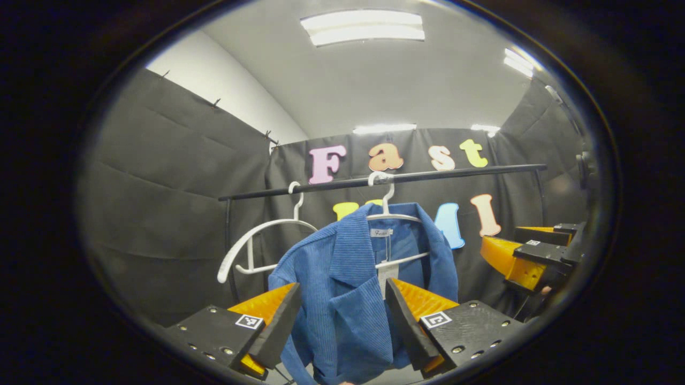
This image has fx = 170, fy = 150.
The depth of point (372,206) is 0.312m.
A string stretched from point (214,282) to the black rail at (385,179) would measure 1.058m.
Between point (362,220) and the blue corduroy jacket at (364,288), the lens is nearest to the blue corduroy jacket at (364,288).
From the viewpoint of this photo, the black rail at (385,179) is 0.333m away.
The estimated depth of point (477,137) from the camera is 1.034m.
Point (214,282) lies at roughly 0.632m from the camera.
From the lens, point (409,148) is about 1.167m away.
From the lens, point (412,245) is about 0.334m away.
